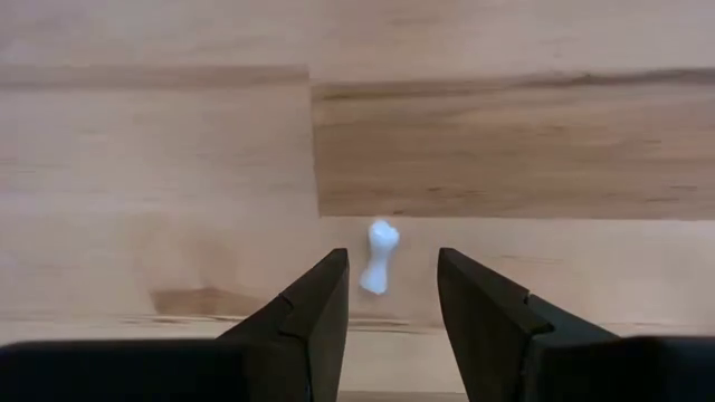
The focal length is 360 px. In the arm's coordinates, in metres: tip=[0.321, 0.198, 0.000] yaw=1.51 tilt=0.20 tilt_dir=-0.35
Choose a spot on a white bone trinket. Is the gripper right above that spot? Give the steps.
White bone trinket: pixel (380, 256)
Spot straight below the gripper: (398, 245)
Gap right in the image ≈ -0.006 m
Gap up in the image ≈ -0.004 m
Image right, in the arm's axes = (cos(yaw), sin(yaw)) = (cos(1.51), sin(1.51)) = (0.061, 0.998)
Image up, in the arm's axes = (-sin(yaw), cos(yaw)) = (-0.998, 0.061)
Move = gap right × image right + gap up × image up = -0.006 × (0.061, 0.998) + (-0.004) × (-0.998, 0.061) = (0.004, -0.006) m
New position = tip + move = (0.321, 0.198) + (0.004, -0.006) = (0.325, 0.192) m
Length of the move = √(0.004² + (-0.006)²) = 0.007 m
Lined up (within 0.02 m)? 0.007 < 0.02, so yes
